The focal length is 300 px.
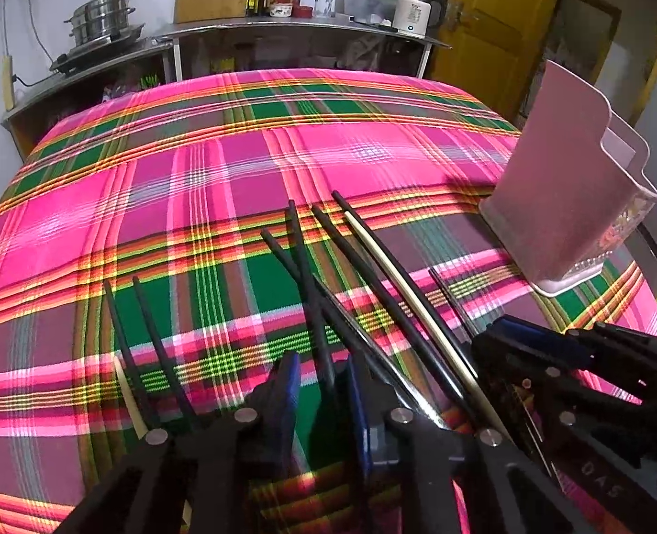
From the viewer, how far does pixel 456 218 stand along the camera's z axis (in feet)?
0.659

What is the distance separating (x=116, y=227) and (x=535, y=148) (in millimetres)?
288

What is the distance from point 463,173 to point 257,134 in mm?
190

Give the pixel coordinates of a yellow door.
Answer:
(495, 20)

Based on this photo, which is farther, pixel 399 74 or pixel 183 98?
pixel 399 74

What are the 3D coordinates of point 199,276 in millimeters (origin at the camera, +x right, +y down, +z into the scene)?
(-69, 4, 146)

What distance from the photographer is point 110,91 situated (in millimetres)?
712

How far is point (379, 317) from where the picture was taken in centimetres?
14.7

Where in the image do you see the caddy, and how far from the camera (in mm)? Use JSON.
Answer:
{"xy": [568, 197], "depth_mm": 138}

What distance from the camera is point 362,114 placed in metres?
0.288

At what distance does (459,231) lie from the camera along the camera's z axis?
0.193 m

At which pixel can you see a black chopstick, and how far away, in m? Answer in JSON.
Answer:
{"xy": [305, 274], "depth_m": 0.155}

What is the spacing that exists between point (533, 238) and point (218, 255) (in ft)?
0.689

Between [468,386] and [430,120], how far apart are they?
30.8 cm

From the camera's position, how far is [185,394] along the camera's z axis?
11.0cm

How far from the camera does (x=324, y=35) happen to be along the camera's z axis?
1100 mm

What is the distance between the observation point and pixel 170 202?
174 millimetres

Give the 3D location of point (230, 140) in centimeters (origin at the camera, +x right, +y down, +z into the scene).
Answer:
(-8.3, -10.9, 22.6)

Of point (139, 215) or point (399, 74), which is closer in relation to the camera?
point (139, 215)

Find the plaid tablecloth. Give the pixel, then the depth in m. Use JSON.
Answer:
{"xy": [232, 197], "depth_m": 0.183}

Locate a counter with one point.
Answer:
(255, 21)
